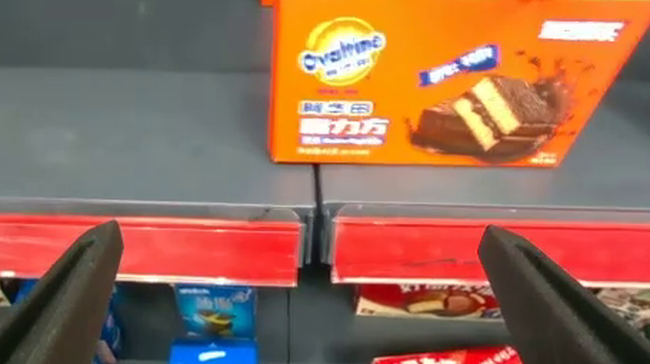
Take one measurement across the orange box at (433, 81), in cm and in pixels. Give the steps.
True size: about 17.7 cm
Endpoints: (273, 81), (610, 81)
Size in the image = 610 - 273 = 337 px
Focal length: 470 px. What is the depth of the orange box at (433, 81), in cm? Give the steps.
Distance = focal length * true size / size in the image = 470 * 17.7 / 337 = 24.7 cm
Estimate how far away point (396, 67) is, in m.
0.245
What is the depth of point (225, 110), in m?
0.340
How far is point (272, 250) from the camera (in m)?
0.289
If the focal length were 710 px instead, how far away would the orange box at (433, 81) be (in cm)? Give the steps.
Distance = focal length * true size / size in the image = 710 * 17.7 / 337 = 37.3 cm
